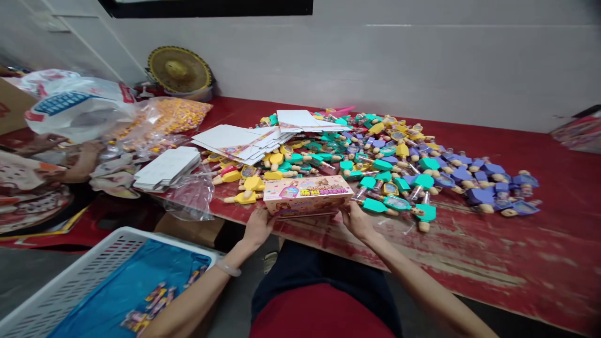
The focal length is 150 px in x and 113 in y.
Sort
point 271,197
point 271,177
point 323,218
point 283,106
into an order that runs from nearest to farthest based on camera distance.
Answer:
point 271,197
point 323,218
point 271,177
point 283,106

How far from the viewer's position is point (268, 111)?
41.50 inches

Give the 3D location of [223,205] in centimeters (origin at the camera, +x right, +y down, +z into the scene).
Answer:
(-27.3, 17.9, 55.7)

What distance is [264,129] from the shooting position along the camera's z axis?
72.9 centimetres

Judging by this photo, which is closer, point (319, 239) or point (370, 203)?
point (319, 239)

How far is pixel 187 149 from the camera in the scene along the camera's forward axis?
67.8 centimetres

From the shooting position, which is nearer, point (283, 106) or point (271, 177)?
point (271, 177)

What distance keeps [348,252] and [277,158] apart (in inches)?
18.89

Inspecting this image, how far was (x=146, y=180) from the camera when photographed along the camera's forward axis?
0.562m

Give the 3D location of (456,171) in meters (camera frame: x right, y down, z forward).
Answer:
(0.665, 0.013, 0.614)

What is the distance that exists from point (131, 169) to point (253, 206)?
59.9cm

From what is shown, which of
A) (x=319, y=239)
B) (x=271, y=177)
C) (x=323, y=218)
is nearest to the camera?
(x=319, y=239)

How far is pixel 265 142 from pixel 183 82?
1.098 meters

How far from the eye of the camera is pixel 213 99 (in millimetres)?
1226

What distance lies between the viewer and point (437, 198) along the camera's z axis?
585 millimetres

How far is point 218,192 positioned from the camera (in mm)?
596

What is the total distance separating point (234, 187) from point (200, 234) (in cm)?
35.0

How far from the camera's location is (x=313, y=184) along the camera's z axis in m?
0.382

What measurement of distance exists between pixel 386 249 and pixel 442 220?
356 mm

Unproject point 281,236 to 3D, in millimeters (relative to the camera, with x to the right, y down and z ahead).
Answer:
(-46, 284, 476)

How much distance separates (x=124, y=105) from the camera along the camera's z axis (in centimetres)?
84.5

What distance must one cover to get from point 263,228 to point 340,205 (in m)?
0.215

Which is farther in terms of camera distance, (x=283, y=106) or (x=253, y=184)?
(x=283, y=106)
